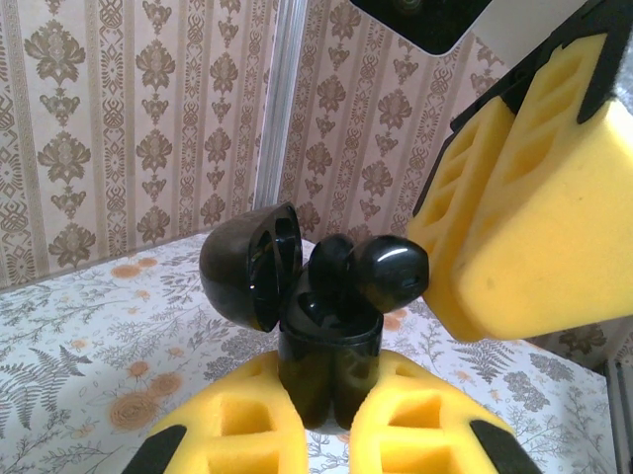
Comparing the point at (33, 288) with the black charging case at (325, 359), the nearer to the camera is the black charging case at (325, 359).
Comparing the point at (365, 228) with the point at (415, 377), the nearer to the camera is the point at (415, 377).
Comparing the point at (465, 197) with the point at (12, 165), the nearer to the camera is the point at (465, 197).
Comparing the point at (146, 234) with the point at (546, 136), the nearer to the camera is the point at (546, 136).
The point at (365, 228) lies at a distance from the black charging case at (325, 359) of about 74.9 cm.
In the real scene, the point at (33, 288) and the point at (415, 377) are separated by 59.6 cm, point to point.
